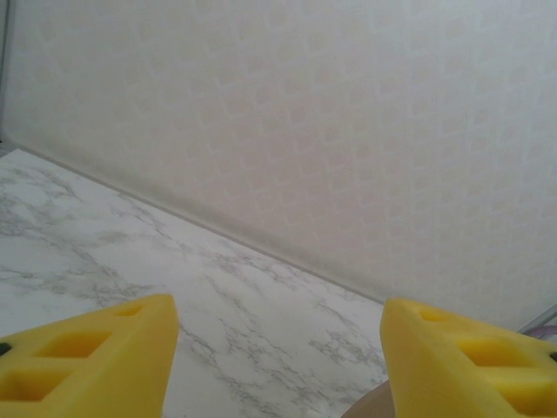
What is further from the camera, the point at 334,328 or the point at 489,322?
the point at 489,322

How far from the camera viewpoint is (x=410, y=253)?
2.306ft

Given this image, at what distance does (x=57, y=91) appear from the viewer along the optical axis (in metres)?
0.538

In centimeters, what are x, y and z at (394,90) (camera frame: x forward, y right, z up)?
(52.4, 18.1, 18.1)

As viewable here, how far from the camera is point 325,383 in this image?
1.635ft

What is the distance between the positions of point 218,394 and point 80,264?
0.247 meters

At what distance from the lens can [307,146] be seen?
577 mm

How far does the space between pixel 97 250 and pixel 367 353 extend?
0.472 m

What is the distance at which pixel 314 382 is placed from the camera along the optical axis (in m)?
0.491

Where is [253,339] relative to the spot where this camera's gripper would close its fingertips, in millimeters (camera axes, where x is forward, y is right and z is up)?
(403, -36, -163)

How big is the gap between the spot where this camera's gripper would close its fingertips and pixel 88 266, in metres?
0.444

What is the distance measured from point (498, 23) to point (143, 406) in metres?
0.601

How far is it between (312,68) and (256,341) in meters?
0.413

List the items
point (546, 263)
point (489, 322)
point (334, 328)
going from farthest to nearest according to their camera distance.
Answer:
1. point (489, 322)
2. point (546, 263)
3. point (334, 328)

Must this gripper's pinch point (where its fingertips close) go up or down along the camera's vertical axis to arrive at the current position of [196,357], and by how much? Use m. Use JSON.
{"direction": "down", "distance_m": 0.161}

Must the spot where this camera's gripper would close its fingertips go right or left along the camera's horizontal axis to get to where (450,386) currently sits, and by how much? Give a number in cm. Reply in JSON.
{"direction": "right", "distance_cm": 2.9}

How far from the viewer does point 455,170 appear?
59.5cm

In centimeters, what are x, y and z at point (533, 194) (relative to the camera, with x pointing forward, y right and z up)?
(62.0, 47.2, 2.4)

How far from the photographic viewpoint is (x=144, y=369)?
0.244 feet

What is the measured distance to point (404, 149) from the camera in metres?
0.576

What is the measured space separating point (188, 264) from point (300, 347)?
220mm

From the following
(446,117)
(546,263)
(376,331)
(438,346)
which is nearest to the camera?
(438,346)

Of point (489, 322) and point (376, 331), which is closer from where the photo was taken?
point (376, 331)

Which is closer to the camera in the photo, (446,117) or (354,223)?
(446,117)

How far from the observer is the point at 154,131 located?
1.871ft

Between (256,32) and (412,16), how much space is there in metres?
0.219

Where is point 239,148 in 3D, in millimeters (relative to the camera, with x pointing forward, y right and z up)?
(583, -64, 101)
